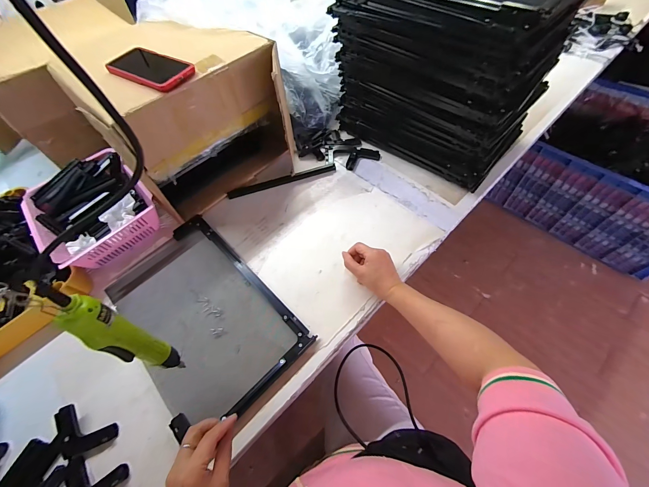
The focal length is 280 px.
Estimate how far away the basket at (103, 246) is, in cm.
64.7
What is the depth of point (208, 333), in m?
0.537
